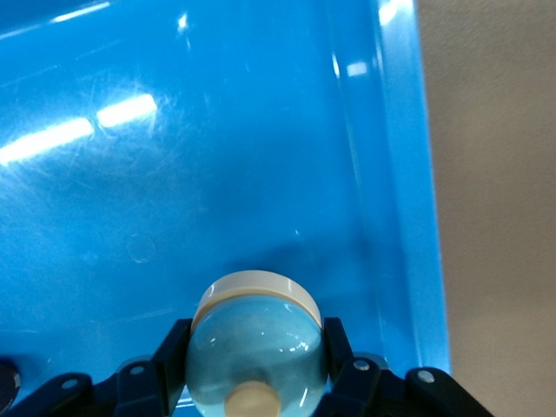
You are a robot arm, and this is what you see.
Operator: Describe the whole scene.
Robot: A glossy bright blue tray fills most of the view, with light reflections and fine scratches on its surface. At the bottom, a pale blue rounded object with a cream band and a cream knob sits between two black gripper fingers. A plain tan surface is visible along the right side.
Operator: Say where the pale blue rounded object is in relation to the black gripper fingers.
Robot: Between the two fingers.
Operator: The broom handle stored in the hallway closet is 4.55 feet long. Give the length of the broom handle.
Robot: 4.55 feet
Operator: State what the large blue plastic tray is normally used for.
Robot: It is normally used to hold or carry items and keep them together.
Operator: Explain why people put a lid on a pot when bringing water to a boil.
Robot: A lid traps heat and steam, so the water boils faster.
Operator: Checking: how far is point column 144, row 115 from my camera right now (cm)?
Robot: ~15.2 cm.
Operator: If I'm looking through this camera, how far away is the bright blue shallow plastic tray seen at column 400, row 174 (cm)?
Robot: ~12.5 cm.
